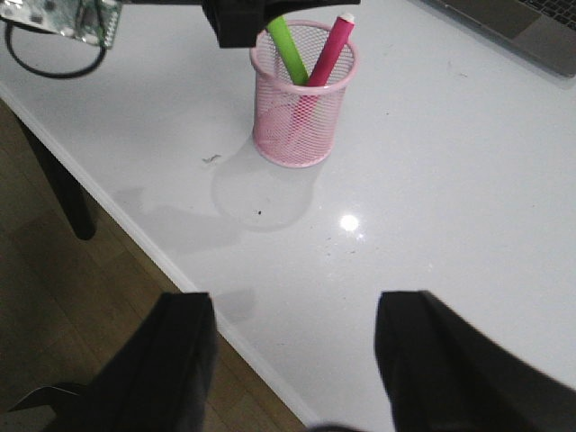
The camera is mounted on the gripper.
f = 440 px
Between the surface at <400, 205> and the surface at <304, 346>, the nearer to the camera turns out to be the surface at <304, 346>.
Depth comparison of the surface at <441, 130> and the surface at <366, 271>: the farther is the surface at <441, 130>.
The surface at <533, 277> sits 38.0 cm from the camera.
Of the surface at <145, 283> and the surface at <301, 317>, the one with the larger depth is the surface at <145, 283>.
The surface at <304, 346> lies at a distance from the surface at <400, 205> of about 16.0 cm.
